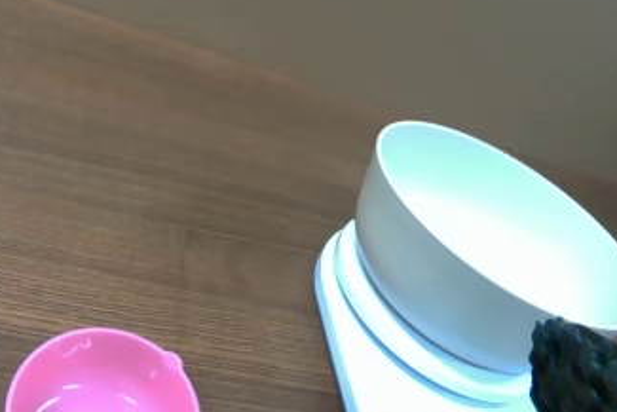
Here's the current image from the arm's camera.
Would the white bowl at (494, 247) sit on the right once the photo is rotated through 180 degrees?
no
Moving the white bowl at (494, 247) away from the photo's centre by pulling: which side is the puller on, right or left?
right
